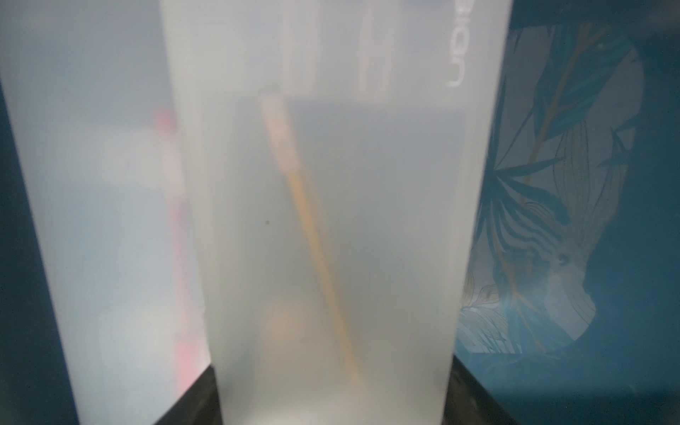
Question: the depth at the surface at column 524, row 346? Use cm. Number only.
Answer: 11.0

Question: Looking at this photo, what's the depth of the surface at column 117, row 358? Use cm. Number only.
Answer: 10.1

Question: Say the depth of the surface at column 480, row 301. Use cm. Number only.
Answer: 10.7

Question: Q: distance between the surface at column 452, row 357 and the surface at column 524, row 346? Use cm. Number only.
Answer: 6.9

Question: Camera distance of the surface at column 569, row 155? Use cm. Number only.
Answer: 9.4

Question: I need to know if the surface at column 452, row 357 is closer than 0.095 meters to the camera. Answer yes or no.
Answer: yes

